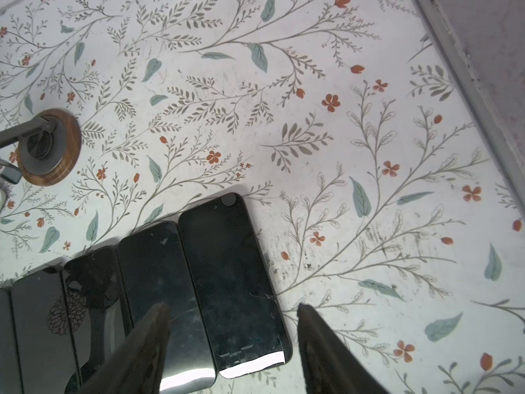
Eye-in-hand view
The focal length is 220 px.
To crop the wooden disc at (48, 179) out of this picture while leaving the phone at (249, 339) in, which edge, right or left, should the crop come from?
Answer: Left
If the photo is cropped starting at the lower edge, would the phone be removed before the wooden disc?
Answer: Yes
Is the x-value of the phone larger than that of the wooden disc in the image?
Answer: Yes
